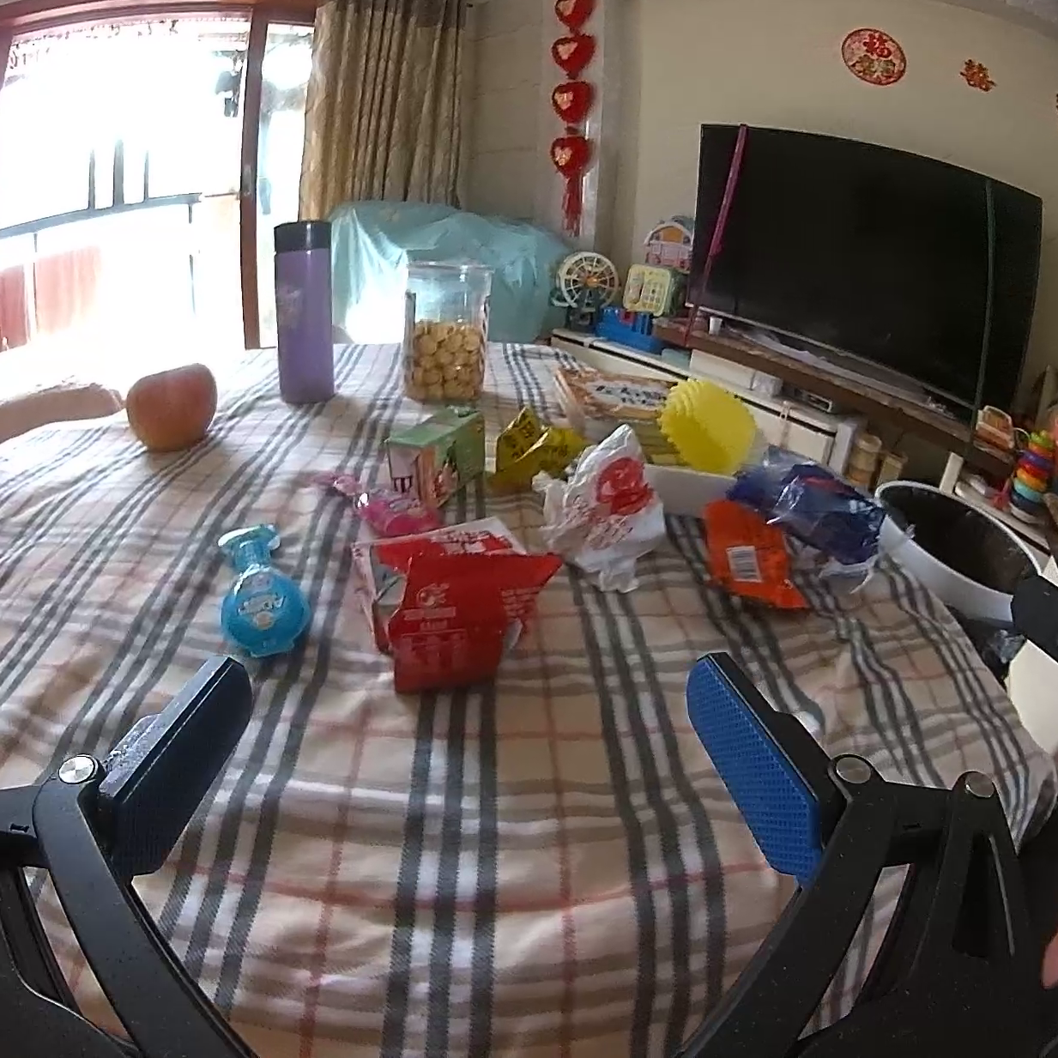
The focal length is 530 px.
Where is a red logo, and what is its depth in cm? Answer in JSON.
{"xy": [624, 483], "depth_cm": 28.6}
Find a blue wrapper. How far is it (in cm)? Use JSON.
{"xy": [805, 514], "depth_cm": 25.0}
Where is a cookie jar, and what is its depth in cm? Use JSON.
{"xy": [446, 342], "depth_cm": 53.2}
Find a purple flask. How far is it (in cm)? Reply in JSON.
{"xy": [305, 312], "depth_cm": 50.2}
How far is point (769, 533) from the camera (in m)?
0.264
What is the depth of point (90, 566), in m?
0.266
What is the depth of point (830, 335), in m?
1.305
